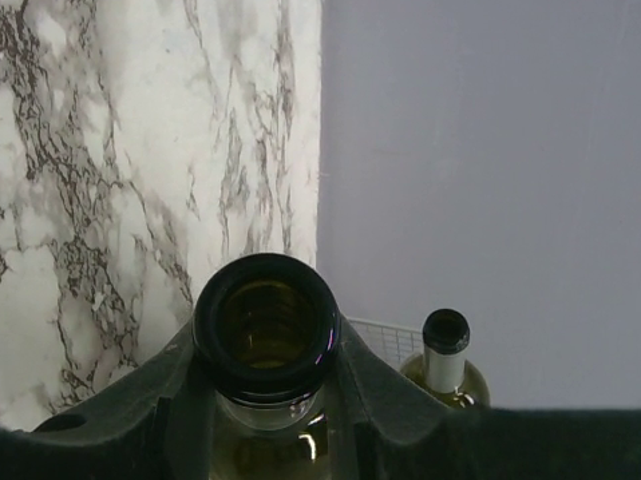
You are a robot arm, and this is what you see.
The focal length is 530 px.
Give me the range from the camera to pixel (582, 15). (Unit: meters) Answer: 0.411 meters, roughly.
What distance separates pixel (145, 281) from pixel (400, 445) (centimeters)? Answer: About 24.2 centimeters.
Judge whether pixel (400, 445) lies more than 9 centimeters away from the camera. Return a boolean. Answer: false
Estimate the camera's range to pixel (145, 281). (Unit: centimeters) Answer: It's roughly 26.4 centimeters from the lens.
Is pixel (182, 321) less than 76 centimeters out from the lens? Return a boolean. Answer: true
